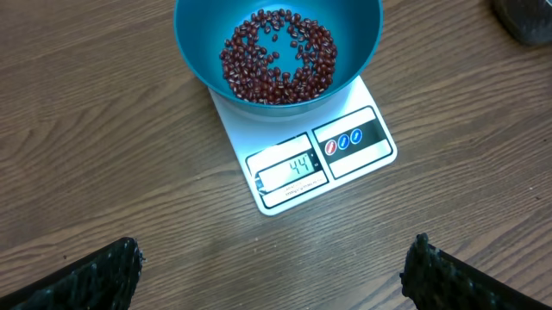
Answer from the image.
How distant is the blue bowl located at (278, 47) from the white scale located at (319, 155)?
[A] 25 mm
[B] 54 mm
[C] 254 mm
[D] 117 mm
[D]
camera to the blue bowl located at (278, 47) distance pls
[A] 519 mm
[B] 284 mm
[B]
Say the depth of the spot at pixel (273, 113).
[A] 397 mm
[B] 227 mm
[B]
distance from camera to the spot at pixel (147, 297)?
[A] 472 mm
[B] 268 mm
[B]
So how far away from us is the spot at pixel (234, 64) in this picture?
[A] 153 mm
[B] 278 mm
[B]
